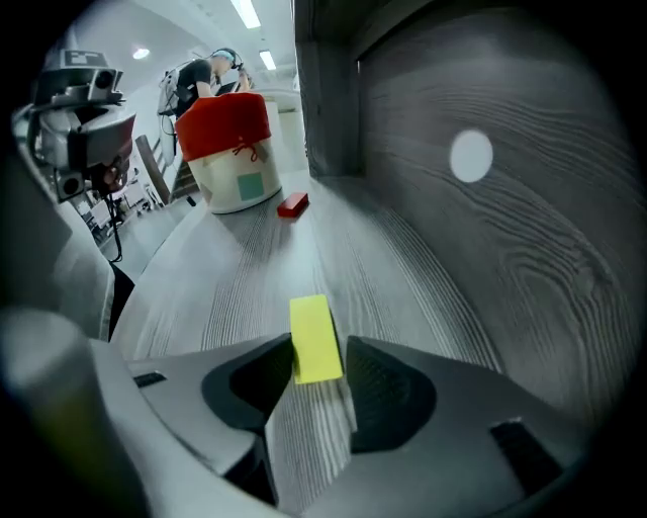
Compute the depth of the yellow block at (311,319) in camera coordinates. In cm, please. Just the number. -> 11.3
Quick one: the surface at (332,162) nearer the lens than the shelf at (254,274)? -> Nope.
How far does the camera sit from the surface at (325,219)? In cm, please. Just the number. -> 22.7
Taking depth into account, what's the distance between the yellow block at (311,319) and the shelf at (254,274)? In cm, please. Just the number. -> 8.8
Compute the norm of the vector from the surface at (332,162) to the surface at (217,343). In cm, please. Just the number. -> 42.0
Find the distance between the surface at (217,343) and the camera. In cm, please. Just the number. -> 10.8
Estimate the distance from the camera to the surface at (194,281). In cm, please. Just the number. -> 15.7
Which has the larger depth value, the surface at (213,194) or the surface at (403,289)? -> surface at (213,194)
